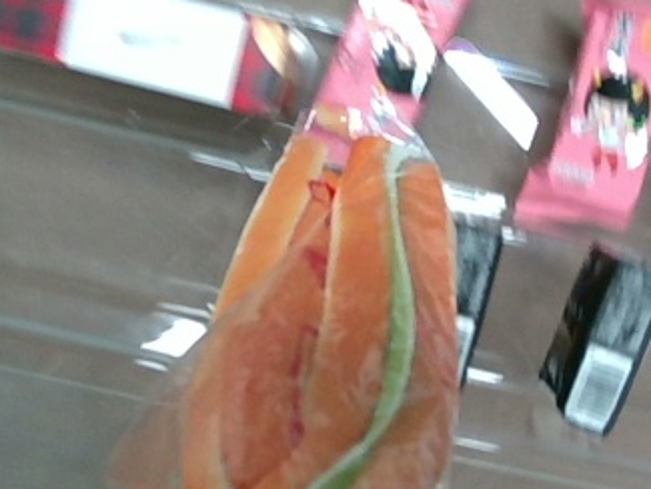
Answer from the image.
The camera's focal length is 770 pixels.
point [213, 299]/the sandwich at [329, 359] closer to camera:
the sandwich at [329, 359]
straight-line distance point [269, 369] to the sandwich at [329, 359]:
0.9 centimeters
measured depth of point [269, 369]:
11.8 centimeters
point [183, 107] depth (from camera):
44.1 centimeters
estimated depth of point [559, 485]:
46.3 centimeters
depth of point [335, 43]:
43.2 centimeters
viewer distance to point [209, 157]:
44.4 centimeters
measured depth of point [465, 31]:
43.2 centimeters
